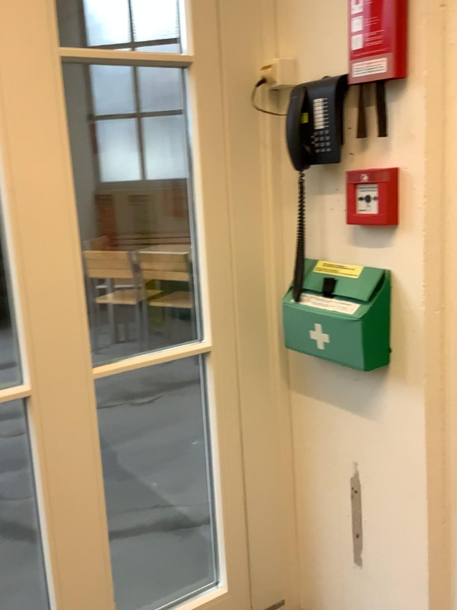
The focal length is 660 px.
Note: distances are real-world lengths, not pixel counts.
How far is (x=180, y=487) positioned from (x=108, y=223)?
118 centimetres

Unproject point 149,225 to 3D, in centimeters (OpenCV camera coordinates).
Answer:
(-33, -33, 277)

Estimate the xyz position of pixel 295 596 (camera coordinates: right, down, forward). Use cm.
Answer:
(21, 93, 215)

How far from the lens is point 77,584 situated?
1.75m

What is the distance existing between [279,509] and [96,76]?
1.94 metres

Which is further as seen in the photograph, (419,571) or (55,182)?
(419,571)

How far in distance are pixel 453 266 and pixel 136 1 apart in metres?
1.58

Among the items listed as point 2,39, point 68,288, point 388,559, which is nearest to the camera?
point 2,39

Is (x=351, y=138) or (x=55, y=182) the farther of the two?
(x=351, y=138)

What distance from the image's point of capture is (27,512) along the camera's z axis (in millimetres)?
2879

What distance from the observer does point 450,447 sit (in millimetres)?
1589

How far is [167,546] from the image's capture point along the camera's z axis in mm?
2598

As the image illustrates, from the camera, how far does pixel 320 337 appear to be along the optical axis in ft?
5.69

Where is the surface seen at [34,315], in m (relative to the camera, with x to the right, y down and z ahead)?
(-0.46, 0.03, 1.58)

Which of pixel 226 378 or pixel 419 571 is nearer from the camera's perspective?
pixel 419 571

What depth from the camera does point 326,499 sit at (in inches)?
78.4

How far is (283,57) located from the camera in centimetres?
178

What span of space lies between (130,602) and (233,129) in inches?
61.7

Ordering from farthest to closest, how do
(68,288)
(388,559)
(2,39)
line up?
(388,559)
(68,288)
(2,39)

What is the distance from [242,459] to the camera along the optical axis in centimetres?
204

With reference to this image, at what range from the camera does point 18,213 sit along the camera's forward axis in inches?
59.7

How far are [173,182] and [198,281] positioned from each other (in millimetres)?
583

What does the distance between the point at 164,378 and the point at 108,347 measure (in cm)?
55
